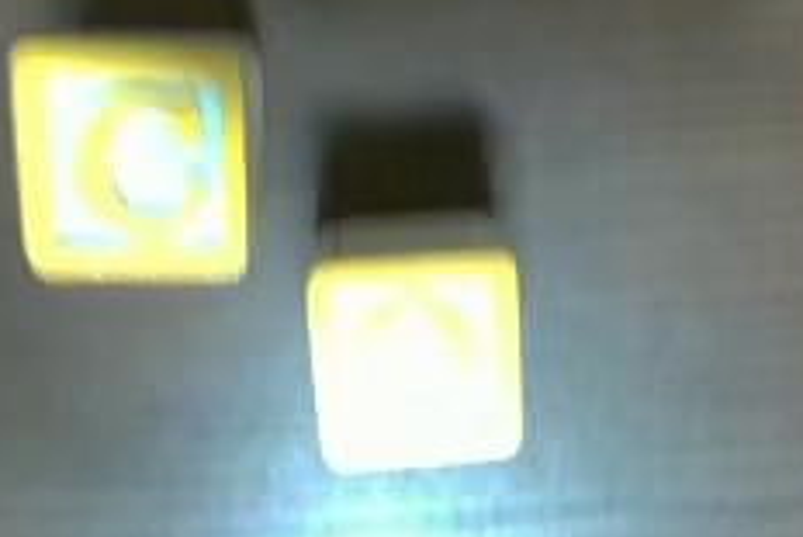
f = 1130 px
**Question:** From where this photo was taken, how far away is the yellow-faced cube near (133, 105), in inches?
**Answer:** ~5.8 inches

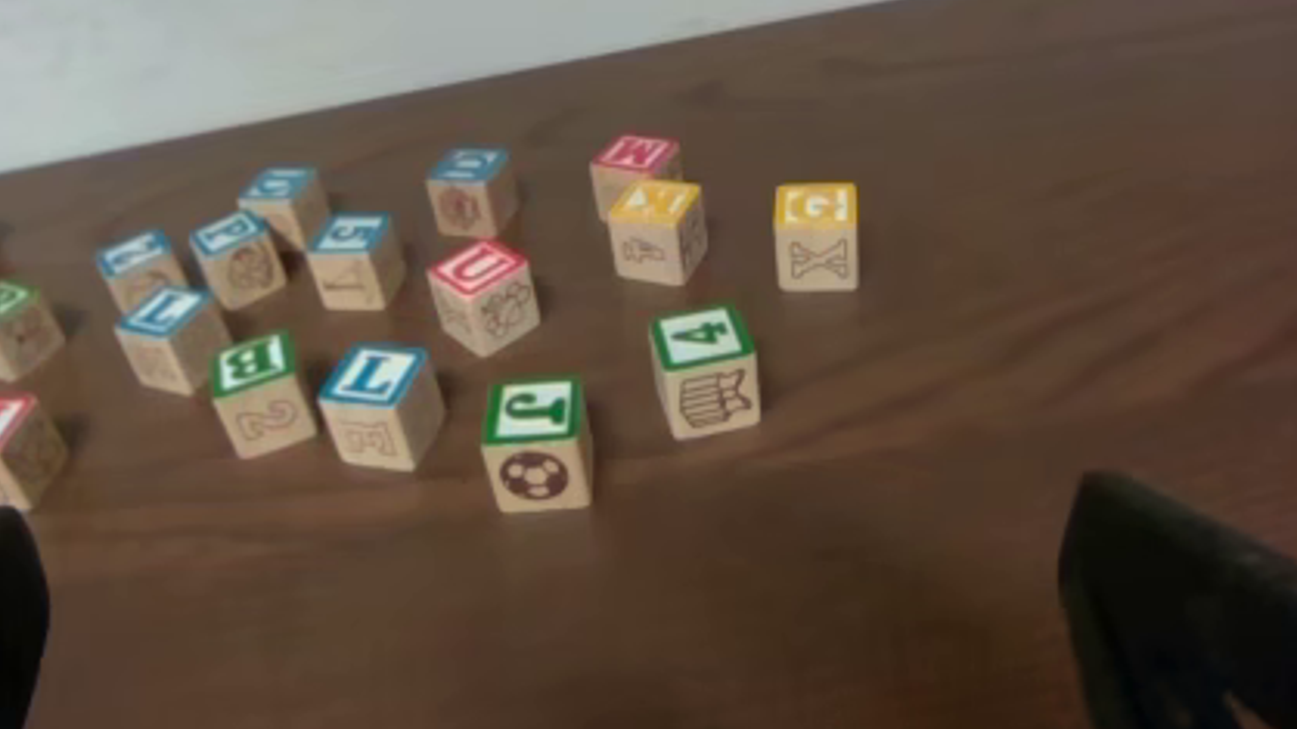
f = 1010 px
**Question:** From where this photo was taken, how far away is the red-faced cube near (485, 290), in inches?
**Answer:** ~15.0 inches

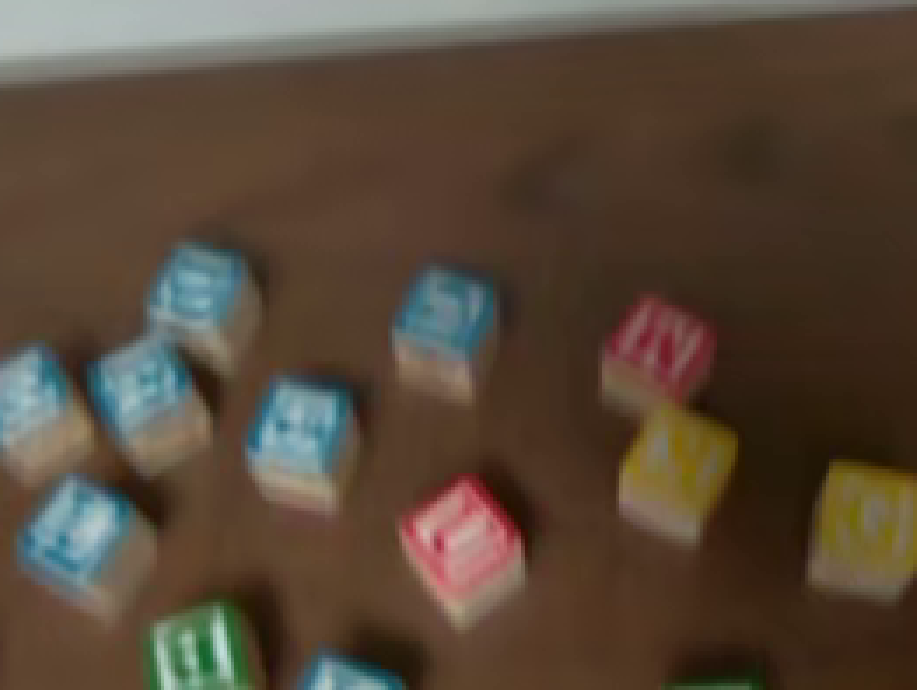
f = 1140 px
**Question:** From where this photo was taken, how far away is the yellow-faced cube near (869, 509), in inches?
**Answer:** ~14.3 inches

